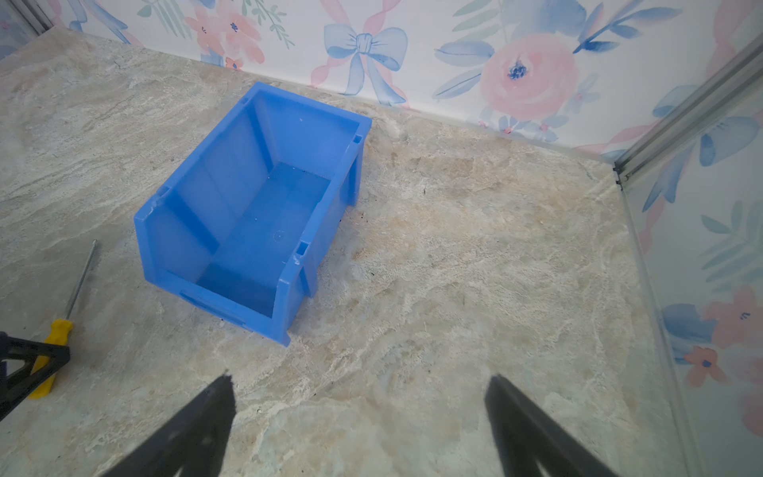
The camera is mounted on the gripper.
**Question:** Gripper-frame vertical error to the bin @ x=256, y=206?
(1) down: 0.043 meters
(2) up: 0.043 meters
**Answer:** 1

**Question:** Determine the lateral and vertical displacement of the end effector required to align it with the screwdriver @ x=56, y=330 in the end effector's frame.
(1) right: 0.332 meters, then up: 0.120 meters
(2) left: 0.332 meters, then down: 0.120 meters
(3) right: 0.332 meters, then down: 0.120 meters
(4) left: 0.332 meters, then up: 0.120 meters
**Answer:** 2

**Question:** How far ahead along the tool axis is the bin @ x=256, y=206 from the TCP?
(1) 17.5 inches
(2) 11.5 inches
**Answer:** 2

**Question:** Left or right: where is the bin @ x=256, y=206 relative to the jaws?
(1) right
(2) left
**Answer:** 2

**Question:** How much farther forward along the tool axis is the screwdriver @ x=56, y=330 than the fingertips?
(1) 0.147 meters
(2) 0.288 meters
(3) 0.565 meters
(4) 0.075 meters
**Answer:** 1

